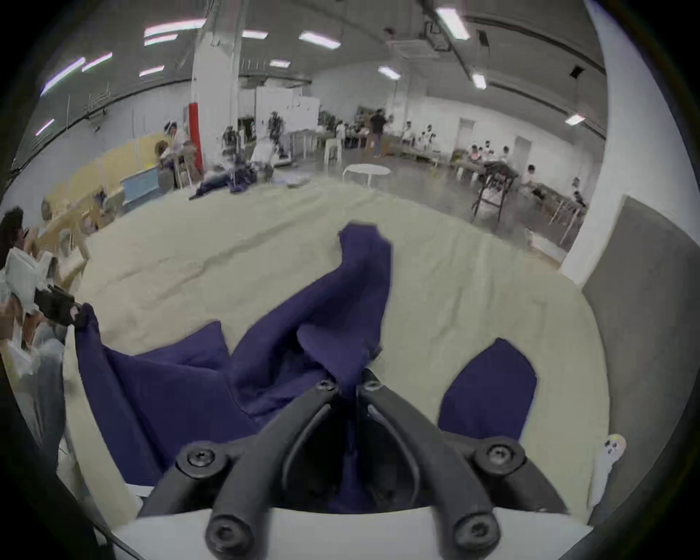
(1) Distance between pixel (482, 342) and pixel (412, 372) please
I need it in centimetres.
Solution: 13.9 centimetres.
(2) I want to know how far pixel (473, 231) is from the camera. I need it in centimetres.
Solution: 64.7 centimetres.
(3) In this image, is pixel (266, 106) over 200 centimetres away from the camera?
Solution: Yes.
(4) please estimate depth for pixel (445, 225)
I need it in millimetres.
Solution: 648 millimetres.
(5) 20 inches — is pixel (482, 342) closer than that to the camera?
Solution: Yes.
